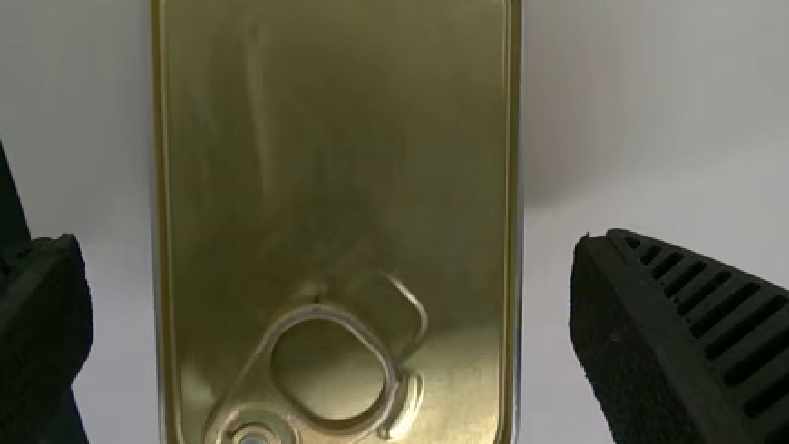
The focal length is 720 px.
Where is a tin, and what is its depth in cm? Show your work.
Pixel: (338, 100)
Endpoints: (155, 209), (517, 209)
Apparent size = 517 - 155 = 362 px
Actual size: about 5.6 cm
Distance = focal length * actual size / apparent size = 720 * 5.6 / 362 = 11.1 cm
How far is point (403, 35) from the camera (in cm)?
10.6
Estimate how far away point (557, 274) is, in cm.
16.3
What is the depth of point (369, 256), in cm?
11.2
